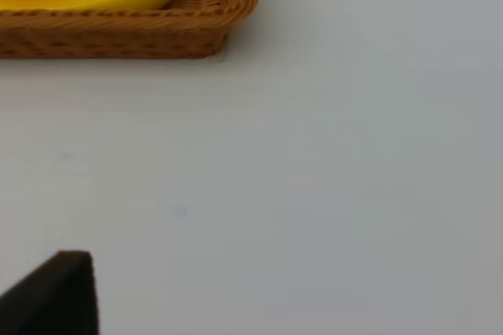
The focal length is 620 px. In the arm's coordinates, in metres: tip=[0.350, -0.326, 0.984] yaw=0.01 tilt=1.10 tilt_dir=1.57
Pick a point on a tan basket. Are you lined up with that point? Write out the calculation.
Tan basket: at (89, 36)
Spot straight below the gripper: below the picture
Gap right in the picture ≈ -0.159 m
Gap up in the picture ≈ 0.329 m
Picture right, in the arm's axes = (cos(yaw), sin(yaw)) = (cos(0.01), sin(0.01)) = (1.000, 0.010)
Picture up, in the arm's axes = (-sin(yaw), cos(yaw)) = (-0.010, 1.000)
Move = gap right × picture right + gap up × picture up = -0.159 × (1.000, 0.010) + 0.329 × (-0.010, 1.000) = (-0.162, 0.327) m
New position = tip + move = (0.350, -0.326) + (-0.162, 0.327) = (0.188, 0.001) m
Length of the move = √((-0.162)² + 0.327²) = 0.365 m
Lined up (within 0.02 m)? 0.365 ≥ 0.02, so no
